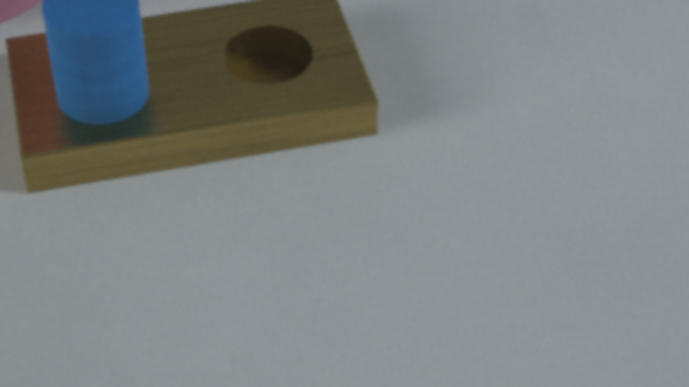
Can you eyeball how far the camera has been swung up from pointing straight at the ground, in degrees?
44°
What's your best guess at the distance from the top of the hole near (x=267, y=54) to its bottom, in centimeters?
0.7cm
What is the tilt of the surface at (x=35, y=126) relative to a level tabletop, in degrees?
0°
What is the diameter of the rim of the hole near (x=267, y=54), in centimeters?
1.8cm
